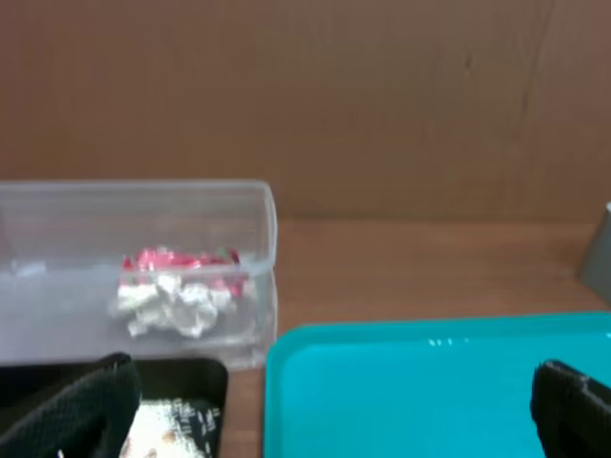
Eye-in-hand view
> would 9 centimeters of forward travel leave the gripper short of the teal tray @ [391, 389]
Yes.
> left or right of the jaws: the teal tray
Right.
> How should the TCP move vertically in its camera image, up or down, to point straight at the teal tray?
Down.
